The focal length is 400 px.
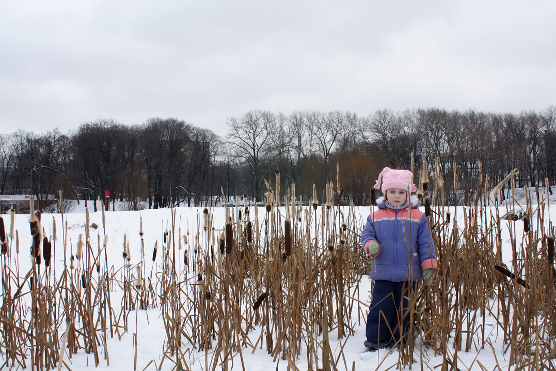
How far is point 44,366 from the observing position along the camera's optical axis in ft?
7.39

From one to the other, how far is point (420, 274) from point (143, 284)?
276 centimetres

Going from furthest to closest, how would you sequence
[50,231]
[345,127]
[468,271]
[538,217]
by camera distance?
[345,127], [50,231], [468,271], [538,217]

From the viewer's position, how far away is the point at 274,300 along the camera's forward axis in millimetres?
2520

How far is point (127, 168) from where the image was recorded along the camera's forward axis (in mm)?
36396

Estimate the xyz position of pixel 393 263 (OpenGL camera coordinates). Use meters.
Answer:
(0.70, -0.47, -2.47)

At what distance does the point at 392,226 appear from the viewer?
8.26ft

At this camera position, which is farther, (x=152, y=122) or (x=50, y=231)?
(x=152, y=122)

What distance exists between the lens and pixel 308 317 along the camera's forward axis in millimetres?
2870

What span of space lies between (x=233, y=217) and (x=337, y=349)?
1.43 metres

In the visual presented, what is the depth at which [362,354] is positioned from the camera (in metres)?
2.33

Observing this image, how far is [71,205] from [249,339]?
26.7m

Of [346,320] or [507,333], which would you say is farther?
[346,320]

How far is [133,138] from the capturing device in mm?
38517

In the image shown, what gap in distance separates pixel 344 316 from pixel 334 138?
3429 centimetres

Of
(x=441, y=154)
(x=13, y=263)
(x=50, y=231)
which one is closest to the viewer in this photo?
(x=13, y=263)

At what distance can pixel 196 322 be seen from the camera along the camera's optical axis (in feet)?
7.98

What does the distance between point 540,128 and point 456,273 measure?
39910mm

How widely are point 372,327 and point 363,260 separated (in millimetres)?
2309

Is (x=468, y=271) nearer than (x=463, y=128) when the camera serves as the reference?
Yes

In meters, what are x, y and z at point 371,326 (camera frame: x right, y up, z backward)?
(0.56, -0.84, -2.42)

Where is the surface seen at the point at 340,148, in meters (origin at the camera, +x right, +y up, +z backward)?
(4.91, 2.94, -31.80)

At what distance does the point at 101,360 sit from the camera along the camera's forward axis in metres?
2.36
